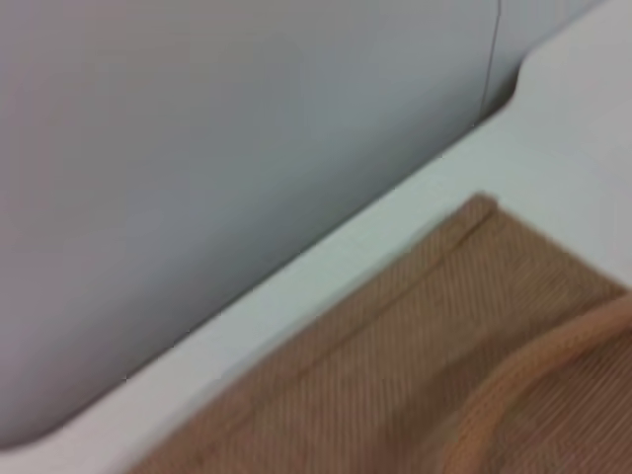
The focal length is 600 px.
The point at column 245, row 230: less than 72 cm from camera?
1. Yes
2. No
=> 1
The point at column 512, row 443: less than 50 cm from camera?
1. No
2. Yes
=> 2
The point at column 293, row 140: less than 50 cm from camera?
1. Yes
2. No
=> 1
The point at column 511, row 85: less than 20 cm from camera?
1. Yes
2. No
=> 2
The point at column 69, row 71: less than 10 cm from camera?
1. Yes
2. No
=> 2
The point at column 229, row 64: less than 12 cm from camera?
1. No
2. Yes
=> 1
